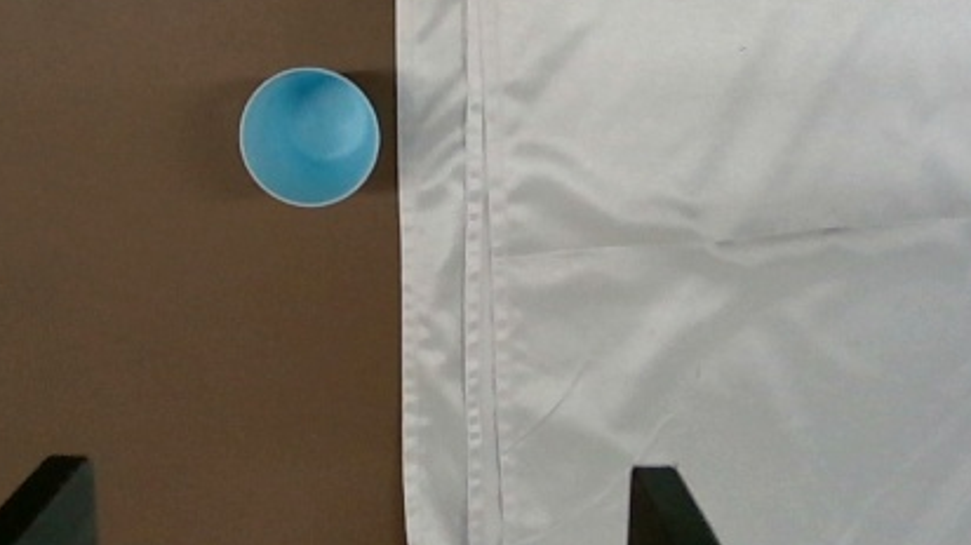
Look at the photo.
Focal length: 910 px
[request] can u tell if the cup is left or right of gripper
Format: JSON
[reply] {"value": "left"}
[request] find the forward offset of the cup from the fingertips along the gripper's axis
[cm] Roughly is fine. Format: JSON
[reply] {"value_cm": 42}
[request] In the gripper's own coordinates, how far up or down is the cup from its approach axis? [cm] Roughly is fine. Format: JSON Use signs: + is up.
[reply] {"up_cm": 4}
